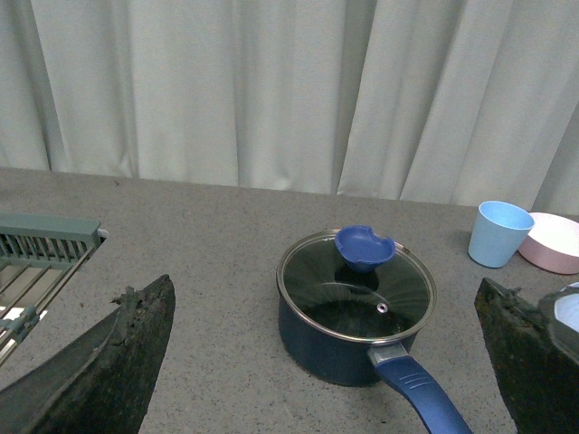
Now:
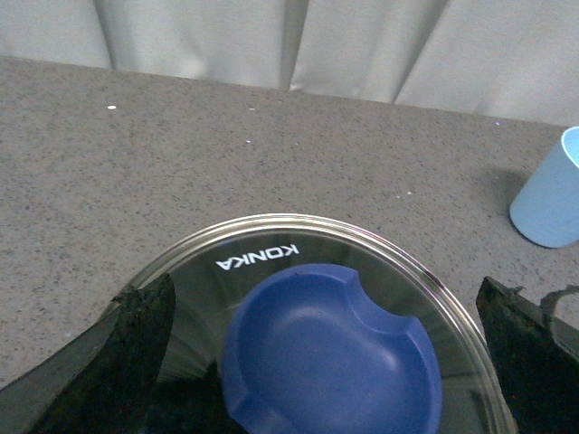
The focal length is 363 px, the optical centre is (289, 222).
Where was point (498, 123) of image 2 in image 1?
[464, 208]
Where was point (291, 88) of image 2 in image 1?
[338, 193]
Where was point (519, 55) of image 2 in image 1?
[466, 170]
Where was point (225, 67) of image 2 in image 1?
[301, 183]
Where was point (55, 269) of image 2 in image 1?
[233, 269]
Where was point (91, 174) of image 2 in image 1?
[240, 233]
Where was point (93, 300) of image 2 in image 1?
[253, 281]
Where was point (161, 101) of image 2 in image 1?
[268, 201]
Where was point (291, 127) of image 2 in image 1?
[339, 212]
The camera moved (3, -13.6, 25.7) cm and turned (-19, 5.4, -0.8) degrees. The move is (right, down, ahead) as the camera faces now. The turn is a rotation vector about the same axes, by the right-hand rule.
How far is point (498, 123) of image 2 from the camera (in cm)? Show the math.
In image 1: (464, 208)
Lens distortion: small
With the camera's turn undone = (464, 208) rotated by (19, -5.4, 0.8) degrees = (435, 87)
Shift in x = 435 - 498 = -63 px
Pixels from centre = 435 - 289 = 146 px
Depth = (focal length · move right - pixels from centre · move ahead) / shift = (363 · 3 - 146 · 25.7) / (-63) = (1089 - 3752.2) / (-63) = -2663.2 / (-63) = 42.3 cm
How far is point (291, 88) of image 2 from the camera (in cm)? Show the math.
In image 1: (338, 193)
Lens distortion: small
With the camera's turn undone = (338, 193) rotated by (19, -5.4, 0.8) degrees = (307, 65)
Shift in y = 65 - 88 = -23 px
Pixels from centre = 65 - 222 = -157 px
Depth = (focal length · move down - pixels from centre · move ahead) / shift = (363 · (-13.6) - (-157) · 25.7) / (-23) = (-4936.8 - (-4034.9)) / (-23) = -901.9 / (-23) = 39.2 cm
